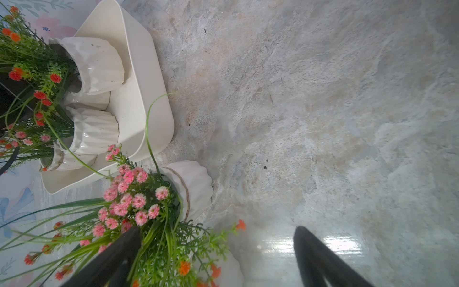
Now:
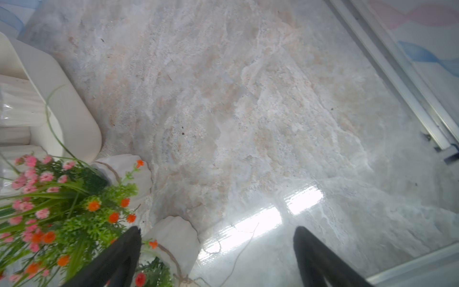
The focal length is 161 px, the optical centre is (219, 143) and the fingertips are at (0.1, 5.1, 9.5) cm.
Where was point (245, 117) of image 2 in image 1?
[361, 186]
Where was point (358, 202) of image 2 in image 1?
out of view
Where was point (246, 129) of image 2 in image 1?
[356, 200]
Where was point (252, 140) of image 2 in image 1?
[359, 217]
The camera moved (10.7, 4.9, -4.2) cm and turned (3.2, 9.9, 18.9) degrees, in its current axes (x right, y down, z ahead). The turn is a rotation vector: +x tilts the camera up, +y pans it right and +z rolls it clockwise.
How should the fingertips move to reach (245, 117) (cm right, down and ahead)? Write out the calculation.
Match in image 1: (361, 186)
Lens distortion: small
Without the rotation = (361, 186) rotated by (-3.2, -9.9, -18.9) degrees = (325, 151)
Disparity in x = 325 - 245 = 80 px
Pixels from centre = 325 - 219 = 106 px
Depth = (focal length × move right - pixels from centre × move ahead) / disparity = (161 × 10.7 - 106 × (-4.2)) / 80 = (1722.7 - (-445.2)) / 80 = 2167.9 / 80 = 27.1 cm
Right of the camera ≈ 4.4 cm
Down from the camera ≈ -4.0 cm
Offset = (right, down, depth) - fingertips = (4.4, -4.0, 27.1) - (0.1, 5.1, 9.5) = (4.3, -9.1, 17.6) cm
If I closed now, would that point be between the fingertips? no
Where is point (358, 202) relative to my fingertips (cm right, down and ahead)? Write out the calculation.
Match in image 1: out of view, so can't triangulate
Depth ≈ 23.9 cm
Right of the camera ≈ 20.7 cm
Down from the camera ≈ 8.2 cm
Offset = (right, down, depth) - fingertips = (20.7, 8.2, 23.9) - (0.1, 5.1, 9.5) = (20.6, 3.1, 14.4) cm
If I closed now, would that point be between the fingertips? no
